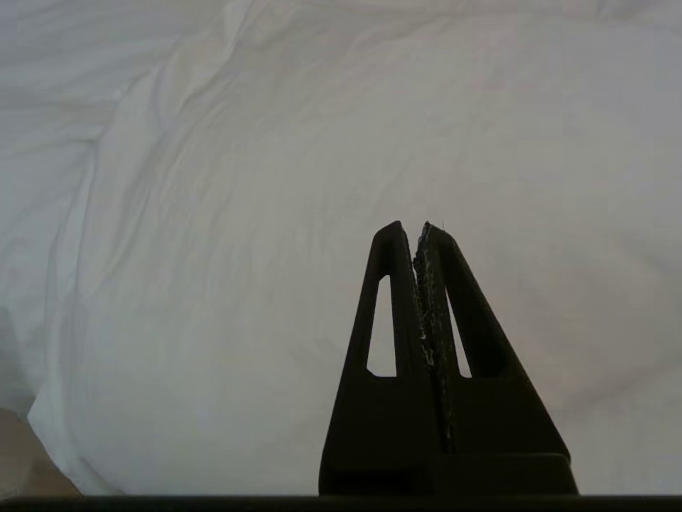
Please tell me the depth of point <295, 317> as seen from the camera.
Around 343 millimetres.

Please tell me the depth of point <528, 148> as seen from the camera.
Around 311 millimetres.

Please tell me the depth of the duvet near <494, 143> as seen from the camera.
Around 322 millimetres.

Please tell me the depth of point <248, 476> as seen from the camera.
Around 375 millimetres.

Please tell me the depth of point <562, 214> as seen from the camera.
Around 291 millimetres.

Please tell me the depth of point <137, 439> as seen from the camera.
Around 412 millimetres.

